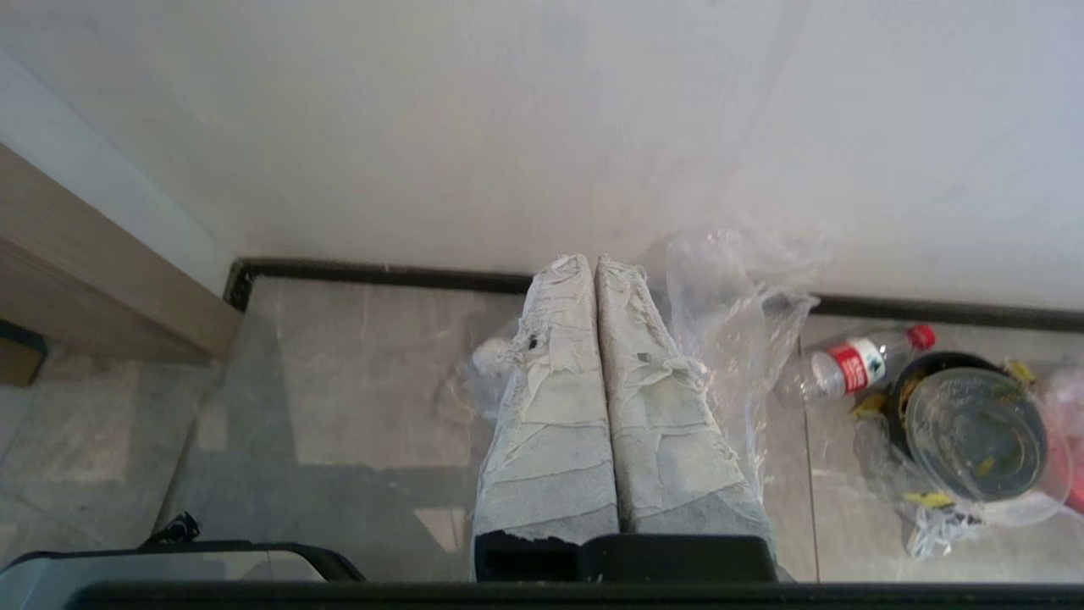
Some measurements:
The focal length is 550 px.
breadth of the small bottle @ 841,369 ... 0.062 m
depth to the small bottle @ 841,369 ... 0.682 m
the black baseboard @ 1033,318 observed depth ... 0.735 m
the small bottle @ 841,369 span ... 0.210 m
